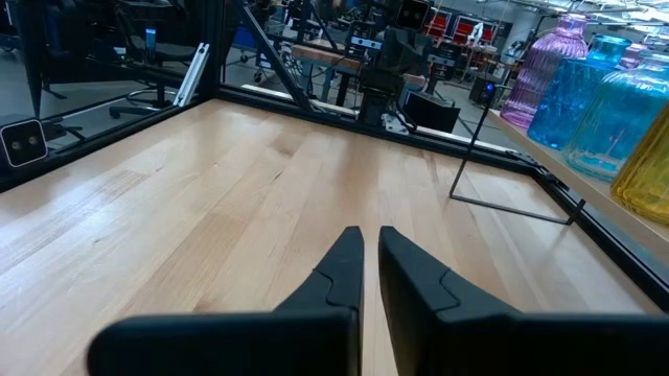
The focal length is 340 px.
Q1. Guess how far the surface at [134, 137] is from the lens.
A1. 50.1 centimeters

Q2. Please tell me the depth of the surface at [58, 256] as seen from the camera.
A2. 27.7 centimeters

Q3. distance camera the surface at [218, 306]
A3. 26.5 centimeters

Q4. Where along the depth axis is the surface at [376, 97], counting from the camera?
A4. 71.2 centimeters

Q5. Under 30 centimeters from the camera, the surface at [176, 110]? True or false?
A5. False

